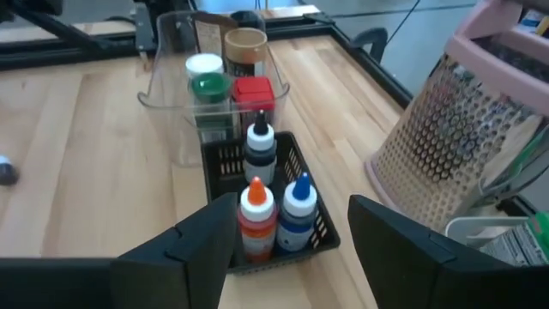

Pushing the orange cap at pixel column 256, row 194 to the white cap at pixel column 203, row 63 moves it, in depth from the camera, farther
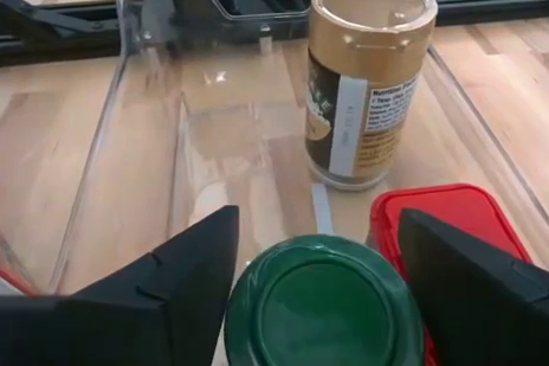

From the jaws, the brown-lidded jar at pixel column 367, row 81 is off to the right as seen in the photo.
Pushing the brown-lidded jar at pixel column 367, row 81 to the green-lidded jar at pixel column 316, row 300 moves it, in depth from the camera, closer
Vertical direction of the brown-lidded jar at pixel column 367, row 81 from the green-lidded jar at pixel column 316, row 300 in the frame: up
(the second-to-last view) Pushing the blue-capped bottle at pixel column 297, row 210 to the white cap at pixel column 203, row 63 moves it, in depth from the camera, farther
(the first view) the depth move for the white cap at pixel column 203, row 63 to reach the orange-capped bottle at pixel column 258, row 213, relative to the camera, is closer
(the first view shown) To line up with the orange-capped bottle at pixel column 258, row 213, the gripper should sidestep left.
